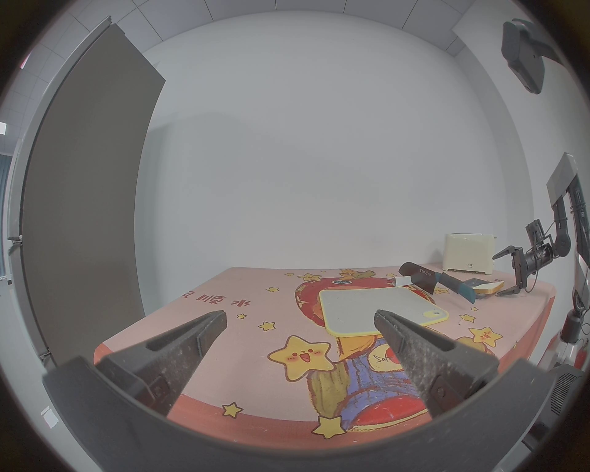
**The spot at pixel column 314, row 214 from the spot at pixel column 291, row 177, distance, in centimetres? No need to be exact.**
Looks like 19cm.

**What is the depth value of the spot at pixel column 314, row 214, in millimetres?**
Approximately 670mm.

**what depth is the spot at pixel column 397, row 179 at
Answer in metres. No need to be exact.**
It's 0.67m away.

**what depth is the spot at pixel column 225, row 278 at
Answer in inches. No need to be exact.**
I'd estimate 20in.

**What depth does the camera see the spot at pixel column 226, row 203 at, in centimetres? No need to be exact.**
The spot at pixel column 226, row 203 sits about 67cm away.

